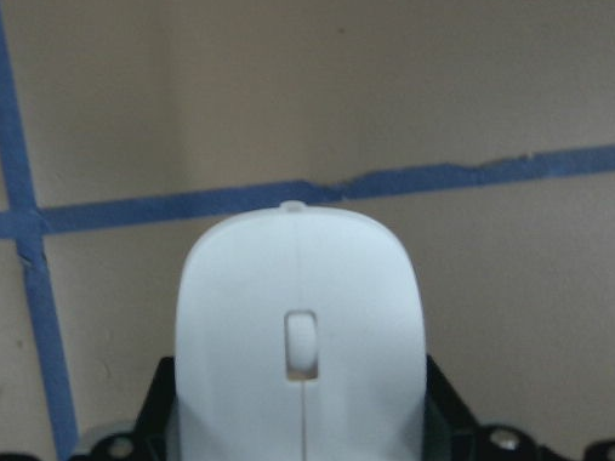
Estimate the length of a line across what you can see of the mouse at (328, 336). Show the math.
Real size: about 6.1 cm
Endpoints: (175, 336), (423, 336)
Size in the image = 423 - 175 = 248 px
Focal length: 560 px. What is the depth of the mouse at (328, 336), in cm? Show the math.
Distance = focal length * real size / size in the image = 560 * 6.1 / 248 = 13.8 cm
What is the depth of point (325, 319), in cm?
13.7
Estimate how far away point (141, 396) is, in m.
0.218
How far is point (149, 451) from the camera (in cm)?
10.9
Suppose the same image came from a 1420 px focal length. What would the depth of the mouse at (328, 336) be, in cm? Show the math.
Distance = focal length * real size / size in the image = 1420 * 6.1 / 248 = 34.9 cm
